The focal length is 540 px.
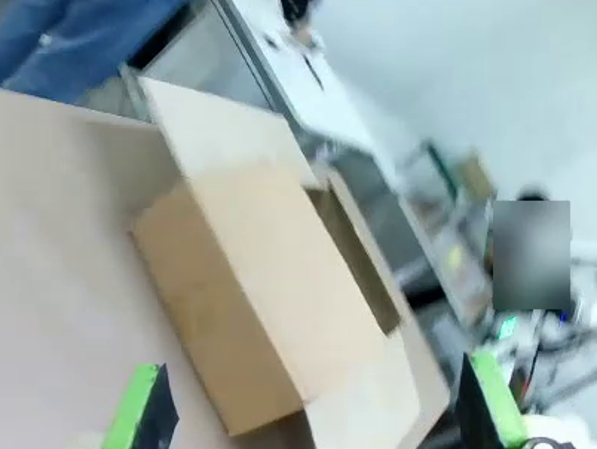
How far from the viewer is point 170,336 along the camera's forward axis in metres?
0.528

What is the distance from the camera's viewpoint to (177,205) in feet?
1.743

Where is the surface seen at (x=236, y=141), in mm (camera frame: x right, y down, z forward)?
(-75, -100, 647)

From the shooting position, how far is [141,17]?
1.126 meters

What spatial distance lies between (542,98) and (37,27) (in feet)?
8.979

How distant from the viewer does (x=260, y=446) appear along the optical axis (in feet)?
1.782

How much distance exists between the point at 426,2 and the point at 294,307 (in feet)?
7.592

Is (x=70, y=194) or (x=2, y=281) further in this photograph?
(x=70, y=194)

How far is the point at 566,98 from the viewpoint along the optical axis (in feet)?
9.320

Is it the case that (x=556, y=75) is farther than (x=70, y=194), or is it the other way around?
(x=556, y=75)

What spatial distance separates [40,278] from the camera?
1.420 ft

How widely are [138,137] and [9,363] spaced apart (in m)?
0.368

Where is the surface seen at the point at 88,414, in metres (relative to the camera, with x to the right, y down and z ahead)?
(-0.170, 0.156, 0.400)

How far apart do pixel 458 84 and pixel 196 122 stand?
9.406ft

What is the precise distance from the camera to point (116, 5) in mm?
1084

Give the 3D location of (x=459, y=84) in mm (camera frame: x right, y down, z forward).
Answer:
(994, -852, 3132)

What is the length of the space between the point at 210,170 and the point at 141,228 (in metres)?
0.096

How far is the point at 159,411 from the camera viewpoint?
12.6cm

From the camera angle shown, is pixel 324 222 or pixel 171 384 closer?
pixel 171 384

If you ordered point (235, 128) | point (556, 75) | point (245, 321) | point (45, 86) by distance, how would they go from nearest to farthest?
point (245, 321) < point (235, 128) < point (45, 86) < point (556, 75)

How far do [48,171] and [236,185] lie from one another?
205 mm

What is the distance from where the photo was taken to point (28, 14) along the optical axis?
114.1 centimetres

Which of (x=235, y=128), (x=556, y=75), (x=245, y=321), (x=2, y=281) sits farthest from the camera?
(x=556, y=75)
